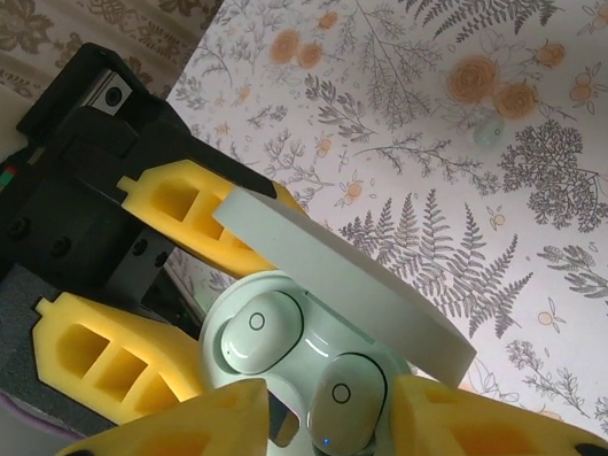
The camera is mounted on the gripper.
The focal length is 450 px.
what depth is the charging case at <360, 310> at
[millimetres] Answer in a sentence.

In this image, the depth of the charging case at <360, 310> is roughly 77 mm.

What's the along-axis gap between the gripper tips and the earbud at <266, 330> in millimetres? Answer in a sentence.

The fingertips would draw even with the earbud at <266, 330> after a forward move of 15 mm.

Before grasping the earbud at <266, 330>, what lateral and vertical alignment move is needed in millimetres? Answer in a sentence.

To point right at the earbud at <266, 330>, I need to shift 15 mm to the left and 6 mm up.

